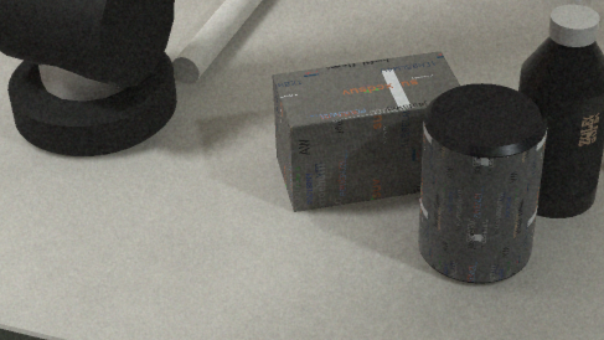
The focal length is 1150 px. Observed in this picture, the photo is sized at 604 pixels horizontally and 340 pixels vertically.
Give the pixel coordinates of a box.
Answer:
(355, 128)

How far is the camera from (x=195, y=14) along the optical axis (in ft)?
3.327

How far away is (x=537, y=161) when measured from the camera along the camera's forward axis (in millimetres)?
691

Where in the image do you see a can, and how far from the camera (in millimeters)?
[480,181], 683 millimeters

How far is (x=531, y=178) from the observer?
0.694 metres

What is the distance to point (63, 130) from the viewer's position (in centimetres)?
83.7

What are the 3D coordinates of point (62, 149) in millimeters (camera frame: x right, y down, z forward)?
(-178, -15, 849)

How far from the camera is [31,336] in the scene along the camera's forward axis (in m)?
0.717

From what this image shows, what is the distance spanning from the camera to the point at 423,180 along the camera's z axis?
72.1cm

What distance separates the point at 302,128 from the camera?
0.755 metres

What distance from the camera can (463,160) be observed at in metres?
0.677

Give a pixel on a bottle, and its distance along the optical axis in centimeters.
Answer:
[571,109], 73.0 centimeters
